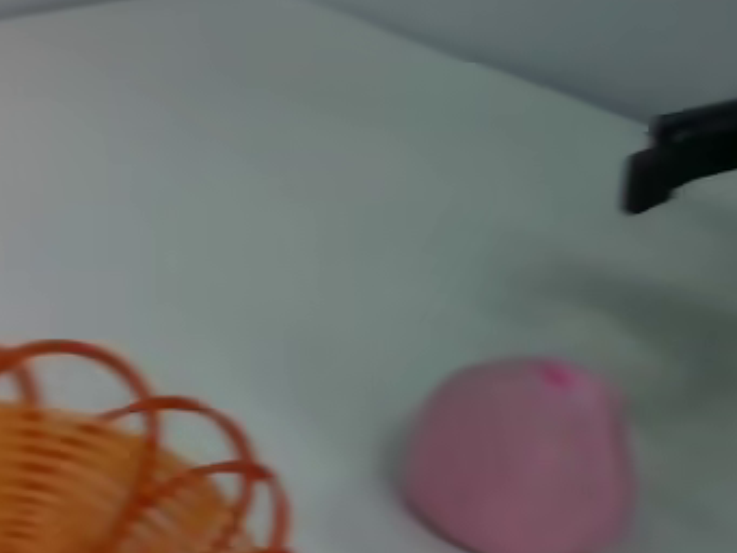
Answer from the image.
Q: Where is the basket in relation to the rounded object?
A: The basket is to the left of the rounded object.
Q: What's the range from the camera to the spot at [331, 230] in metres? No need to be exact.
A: ~0.52 metres.
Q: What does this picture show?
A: A blurry view of a pale surface with a rounded pink object, part of an orange woven basket with a looped rim, and a black gripper tip reaching in from the right.
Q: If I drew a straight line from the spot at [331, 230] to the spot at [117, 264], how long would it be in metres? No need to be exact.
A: ~0.10 metres.
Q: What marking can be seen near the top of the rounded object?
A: A small bright pink spot
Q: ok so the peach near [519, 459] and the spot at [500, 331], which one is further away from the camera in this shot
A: The spot at [500, 331].
